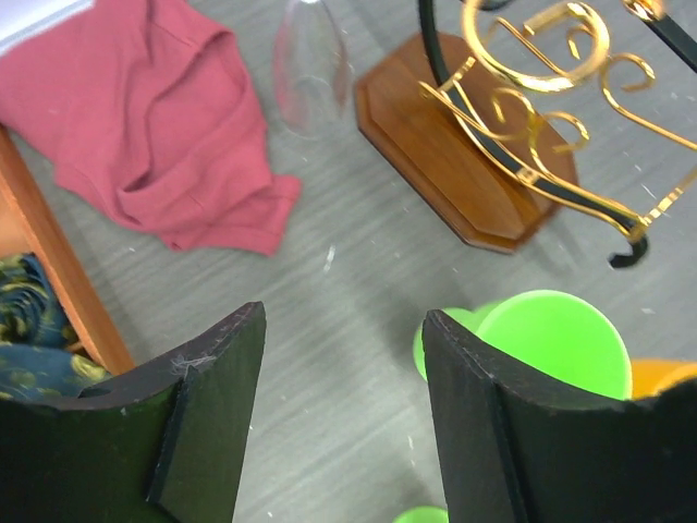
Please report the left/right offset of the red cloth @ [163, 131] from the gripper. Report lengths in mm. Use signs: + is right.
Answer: -159
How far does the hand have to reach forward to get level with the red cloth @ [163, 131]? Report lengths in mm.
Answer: 239
